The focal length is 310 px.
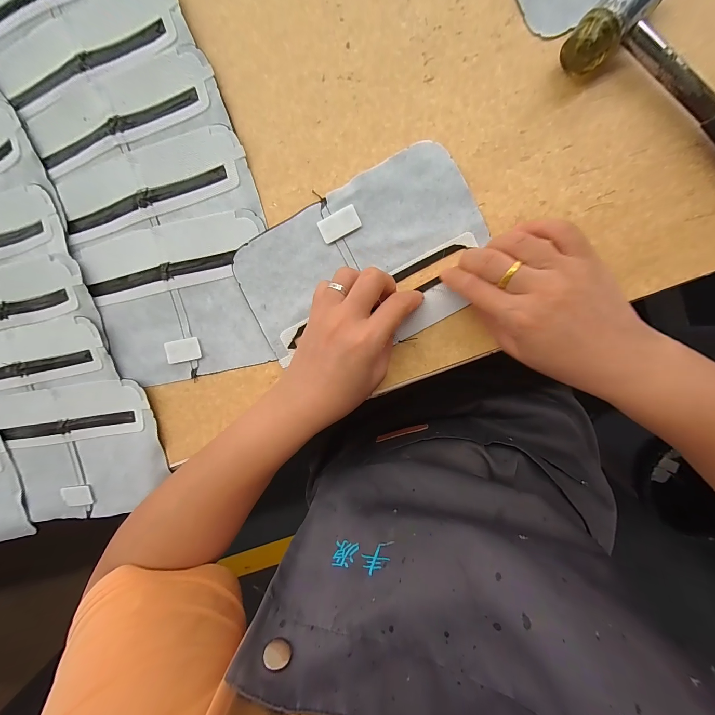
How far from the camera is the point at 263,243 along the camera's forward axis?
25.3 centimetres

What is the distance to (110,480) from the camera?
0.957 ft

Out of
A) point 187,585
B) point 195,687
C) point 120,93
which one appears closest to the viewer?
point 195,687

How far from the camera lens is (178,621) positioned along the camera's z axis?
0.191 m

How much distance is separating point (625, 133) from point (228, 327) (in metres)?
0.339

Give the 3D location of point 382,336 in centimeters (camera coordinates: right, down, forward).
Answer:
(1.7, -1.4, 20.6)

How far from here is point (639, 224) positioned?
0.224m

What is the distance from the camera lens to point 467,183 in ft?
0.779

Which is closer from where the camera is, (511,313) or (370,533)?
(511,313)

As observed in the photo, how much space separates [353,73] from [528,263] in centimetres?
20.0

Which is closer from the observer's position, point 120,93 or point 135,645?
point 135,645

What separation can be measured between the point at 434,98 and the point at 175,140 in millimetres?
210

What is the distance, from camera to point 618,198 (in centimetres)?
22.4

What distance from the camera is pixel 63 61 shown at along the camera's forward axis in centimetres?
24.7

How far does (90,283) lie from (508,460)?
17.27 inches

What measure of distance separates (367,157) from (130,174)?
0.648ft

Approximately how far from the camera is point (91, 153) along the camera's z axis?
25.8 centimetres

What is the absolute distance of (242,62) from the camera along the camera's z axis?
24.1 centimetres

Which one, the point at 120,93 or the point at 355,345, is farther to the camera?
the point at 120,93

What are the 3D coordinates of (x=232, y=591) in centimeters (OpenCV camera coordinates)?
(-9.7, 18.1, 23.7)

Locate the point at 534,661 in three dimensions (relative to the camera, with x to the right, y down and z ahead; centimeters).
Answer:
(8.8, 15.1, 15.2)

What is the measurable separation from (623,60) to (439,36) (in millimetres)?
130

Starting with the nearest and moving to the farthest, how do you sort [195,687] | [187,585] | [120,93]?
[195,687], [187,585], [120,93]
